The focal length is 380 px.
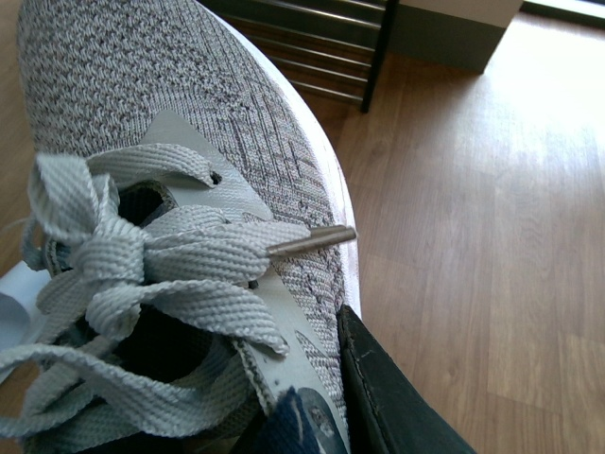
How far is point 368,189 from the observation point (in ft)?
2.302

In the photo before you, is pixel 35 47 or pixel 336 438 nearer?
pixel 336 438

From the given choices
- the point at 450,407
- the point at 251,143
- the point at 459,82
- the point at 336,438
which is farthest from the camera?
the point at 459,82

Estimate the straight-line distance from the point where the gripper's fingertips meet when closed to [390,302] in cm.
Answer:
52.3

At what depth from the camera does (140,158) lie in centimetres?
8.3

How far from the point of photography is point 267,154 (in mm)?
100

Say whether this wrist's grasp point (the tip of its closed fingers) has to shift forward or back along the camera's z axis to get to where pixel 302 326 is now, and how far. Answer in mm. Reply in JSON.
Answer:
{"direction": "back", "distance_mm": 25}

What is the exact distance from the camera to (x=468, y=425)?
518mm

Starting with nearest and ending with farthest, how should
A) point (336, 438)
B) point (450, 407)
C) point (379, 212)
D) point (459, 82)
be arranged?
point (336, 438)
point (450, 407)
point (379, 212)
point (459, 82)

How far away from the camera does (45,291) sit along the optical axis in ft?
0.254

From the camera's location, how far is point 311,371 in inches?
2.72

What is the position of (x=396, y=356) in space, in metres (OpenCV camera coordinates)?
(0.139, 0.185, 0.557)

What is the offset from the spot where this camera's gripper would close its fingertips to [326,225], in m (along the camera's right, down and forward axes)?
(-0.002, -0.024, -0.003)

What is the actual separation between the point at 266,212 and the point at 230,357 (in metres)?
0.035

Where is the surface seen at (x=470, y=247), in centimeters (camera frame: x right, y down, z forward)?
(29.5, 2.8, 66.1)

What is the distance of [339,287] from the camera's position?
0.299ft

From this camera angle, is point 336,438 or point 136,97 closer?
point 336,438

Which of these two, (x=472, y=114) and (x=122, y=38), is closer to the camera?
(x=122, y=38)

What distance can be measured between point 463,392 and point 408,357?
8.8cm

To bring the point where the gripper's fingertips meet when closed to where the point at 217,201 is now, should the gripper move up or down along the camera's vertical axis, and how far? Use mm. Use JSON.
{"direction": "up", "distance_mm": 29}

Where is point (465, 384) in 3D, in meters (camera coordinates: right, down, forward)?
(0.237, 0.223, 0.544)

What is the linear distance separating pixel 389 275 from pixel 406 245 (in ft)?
0.225

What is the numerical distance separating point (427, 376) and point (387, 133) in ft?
1.537

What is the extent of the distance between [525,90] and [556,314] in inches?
21.60

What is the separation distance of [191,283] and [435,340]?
1.893 feet

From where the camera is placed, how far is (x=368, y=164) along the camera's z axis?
2.391ft

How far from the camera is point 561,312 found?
61.2 cm
